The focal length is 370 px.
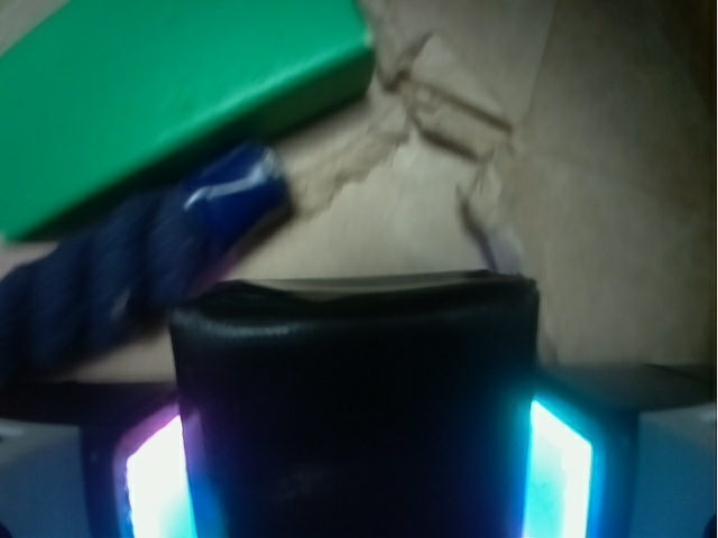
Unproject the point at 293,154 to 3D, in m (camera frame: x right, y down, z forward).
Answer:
(-0.008, -0.020, 0.062)

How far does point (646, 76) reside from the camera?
0.062 m

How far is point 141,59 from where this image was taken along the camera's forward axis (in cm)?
4.9

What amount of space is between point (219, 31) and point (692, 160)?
8.5cm

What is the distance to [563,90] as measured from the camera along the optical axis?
0.062m

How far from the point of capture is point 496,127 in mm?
62

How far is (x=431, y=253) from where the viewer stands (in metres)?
0.063

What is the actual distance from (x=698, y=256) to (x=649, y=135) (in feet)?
0.081

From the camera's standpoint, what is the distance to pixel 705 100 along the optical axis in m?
0.062

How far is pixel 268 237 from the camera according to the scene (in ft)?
0.204

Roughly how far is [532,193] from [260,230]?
4.7cm

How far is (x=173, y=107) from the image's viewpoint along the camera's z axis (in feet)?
0.163

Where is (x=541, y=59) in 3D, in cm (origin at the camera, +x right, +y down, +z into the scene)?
(3.5, -3.8, 6.2)

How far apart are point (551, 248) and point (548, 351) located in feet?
0.059

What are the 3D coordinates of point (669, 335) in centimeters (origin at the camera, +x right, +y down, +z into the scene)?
(6.1, 1.1, 6.4)

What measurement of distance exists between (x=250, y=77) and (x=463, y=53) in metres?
0.037

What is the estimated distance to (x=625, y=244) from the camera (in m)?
0.063

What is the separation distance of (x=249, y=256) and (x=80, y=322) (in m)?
0.028
